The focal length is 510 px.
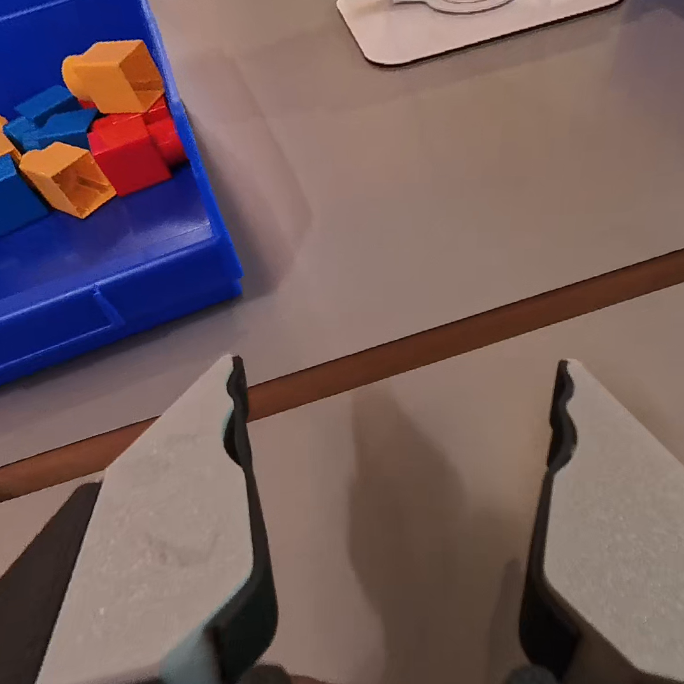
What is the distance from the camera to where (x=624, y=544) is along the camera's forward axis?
6.9cm

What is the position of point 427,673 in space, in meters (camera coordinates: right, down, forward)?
(0.030, 0.114, 0.159)

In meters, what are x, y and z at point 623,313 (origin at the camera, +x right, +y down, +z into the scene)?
(0.138, -0.012, 0.234)

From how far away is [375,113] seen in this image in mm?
399

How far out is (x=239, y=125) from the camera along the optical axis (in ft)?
1.399

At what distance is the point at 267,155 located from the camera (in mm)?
392

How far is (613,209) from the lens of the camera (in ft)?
0.922

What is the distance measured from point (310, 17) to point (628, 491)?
560mm

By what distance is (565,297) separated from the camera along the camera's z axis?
251 mm

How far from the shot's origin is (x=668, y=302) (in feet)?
0.761

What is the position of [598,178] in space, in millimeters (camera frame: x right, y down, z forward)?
(155, -94, 300)

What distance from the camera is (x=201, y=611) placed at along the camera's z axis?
6.6 cm

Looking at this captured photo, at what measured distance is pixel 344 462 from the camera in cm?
21.9
